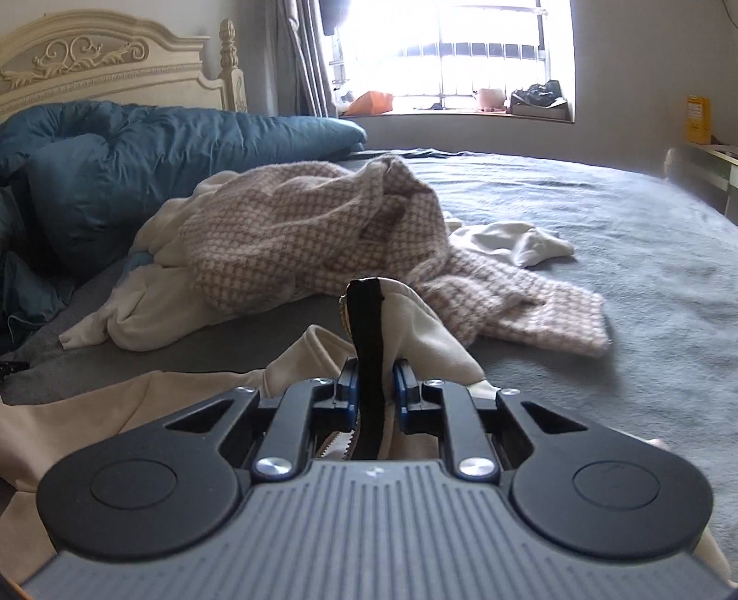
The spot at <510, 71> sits 1973 millimeters from the camera.
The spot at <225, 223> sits 391 millimeters from the camera.
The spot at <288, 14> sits 1433 millimeters from the camera.
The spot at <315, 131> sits 1060 millimeters from the camera.
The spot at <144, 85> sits 943 millimeters from the camera.
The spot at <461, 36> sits 1965 millimeters from the camera.
